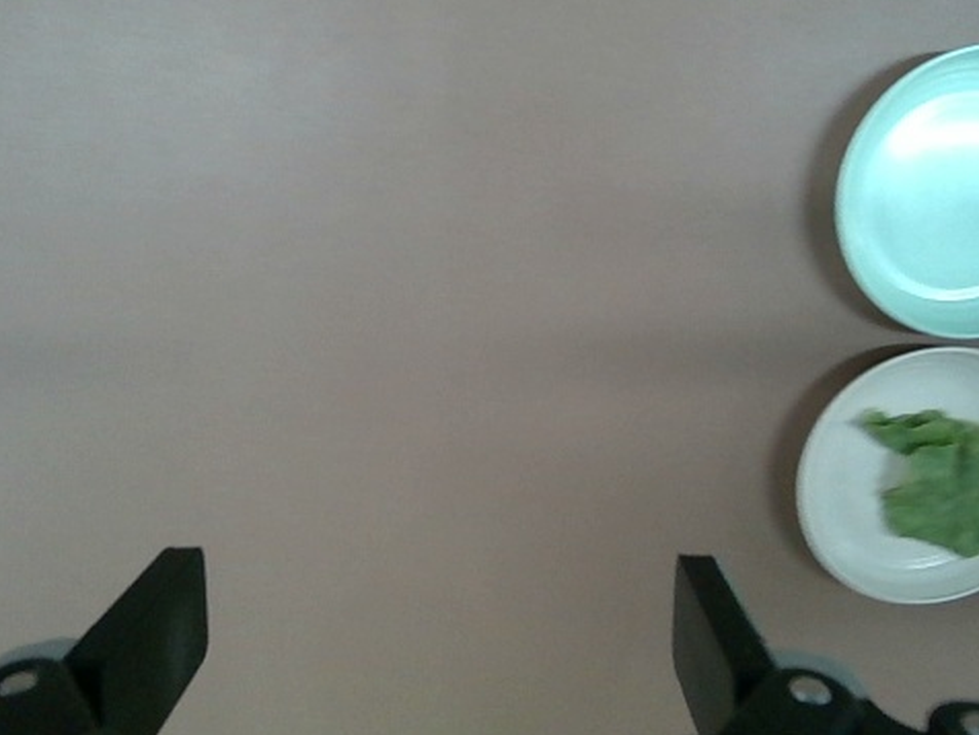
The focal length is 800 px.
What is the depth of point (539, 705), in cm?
62.8
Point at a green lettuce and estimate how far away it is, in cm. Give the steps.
Position in the image: (967, 488)
Endpoints: (920, 538), (959, 420)
Size in pixels = sqrt((959 - 920)^2 + (538 - 420)^2) = 124 px
True size ≈ 9.4 cm
Depth = focal length * true size / size in pixels = 800 * 9.4 / 124 = 60.6 cm
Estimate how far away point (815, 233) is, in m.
0.56
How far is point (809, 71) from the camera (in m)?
0.54
